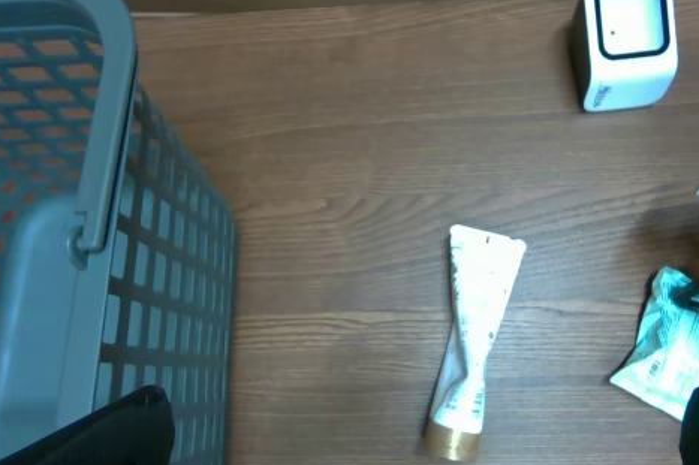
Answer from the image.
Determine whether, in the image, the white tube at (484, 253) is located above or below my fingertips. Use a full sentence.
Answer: The white tube at (484, 253) appears above the fingertips in the image.
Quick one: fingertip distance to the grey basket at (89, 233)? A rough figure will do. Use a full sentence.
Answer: Right now, the grey basket is 21 centimetres from the gripper tips.
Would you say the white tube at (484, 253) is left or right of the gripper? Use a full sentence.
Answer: Relative to the end effector, the white tube falls on the right.
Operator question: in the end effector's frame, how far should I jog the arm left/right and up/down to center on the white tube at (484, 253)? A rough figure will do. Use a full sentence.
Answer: To center the white tube at (484, 253) on the tool axis, the gripper moves 6 centimetres right and 14 centimetres down.
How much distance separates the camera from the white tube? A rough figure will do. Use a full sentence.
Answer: The distance from the camera to the white tube is 47 centimetres.
